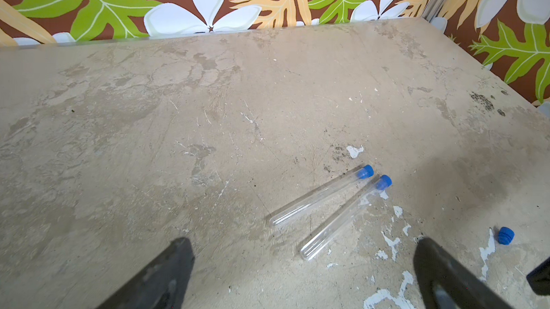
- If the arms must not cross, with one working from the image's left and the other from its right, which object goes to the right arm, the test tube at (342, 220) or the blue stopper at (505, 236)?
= the blue stopper
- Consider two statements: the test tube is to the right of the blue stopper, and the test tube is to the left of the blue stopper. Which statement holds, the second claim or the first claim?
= the second claim
